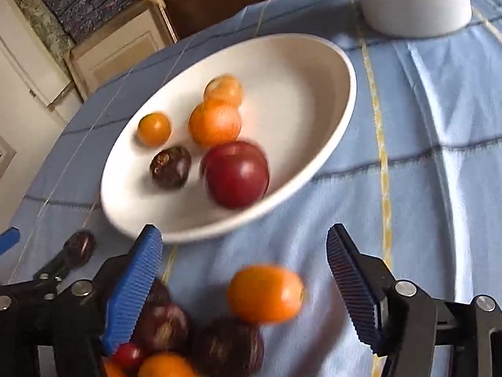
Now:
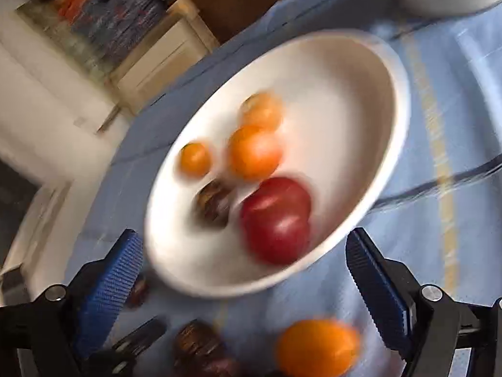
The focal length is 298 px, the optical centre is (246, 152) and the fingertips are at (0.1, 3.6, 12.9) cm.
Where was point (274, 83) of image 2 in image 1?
[239, 70]
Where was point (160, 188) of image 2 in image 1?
[117, 152]
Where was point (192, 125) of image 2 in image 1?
[154, 99]
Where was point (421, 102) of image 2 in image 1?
[371, 100]
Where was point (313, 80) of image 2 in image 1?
[275, 72]
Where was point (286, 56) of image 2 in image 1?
[255, 49]
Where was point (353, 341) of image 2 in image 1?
[301, 284]
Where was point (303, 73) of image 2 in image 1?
[267, 65]
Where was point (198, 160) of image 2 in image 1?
[159, 128]
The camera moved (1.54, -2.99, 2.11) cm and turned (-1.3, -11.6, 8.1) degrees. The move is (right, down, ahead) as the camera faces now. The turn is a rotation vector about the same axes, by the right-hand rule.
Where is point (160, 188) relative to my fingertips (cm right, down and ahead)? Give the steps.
Match in image 1: (117, 152)
Lens distortion: small
Corrected for the turn = (117, 152) rotated by (1.3, 11.6, -8.1) degrees = (184, 158)
Shift in y = 158 - 188 = -30 px
Pixels from centre = 158 - 152 = 6 px
Depth = (focal length × move down - pixels from centre × move ahead) / shift = (298 × (-2.99) - 6 × 2.11) / (-30) = (-891.02 - 12.66) / (-30) = -903.68 / (-30) = 30.1 cm
Right of the camera ≈ -8.9 cm
Down from the camera ≈ 3.7 cm
From the fingertips = (right, down, depth) - fingertips = (-8.9, 3.7, 30.1) - (0.1, 3.6, 12.9) = (-9.0, 0.1, 17.2) cm
Between the fingers? no
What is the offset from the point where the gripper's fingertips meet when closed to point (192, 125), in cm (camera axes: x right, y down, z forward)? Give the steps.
Match in image 1: (154, 99)
Lens distortion: too large to triangulate
Estimated depth ≈ 34.4 cm
Right of the camera = (x - centre x) × depth / focal length = (192 - 246) × 34.4 / 298 = -6.2 cm
Down from the camera = (y - centre y) × depth / focal length = (125 - 152) × 34.4 / 298 = -3.1 cm
From the fingertips = (right, down, depth) - fingertips = (-6.2, -3.1, 34.4) - (0.1, 3.6, 12.9) = (-6.3, -6.7, 21.5) cm
Between the fingers? no
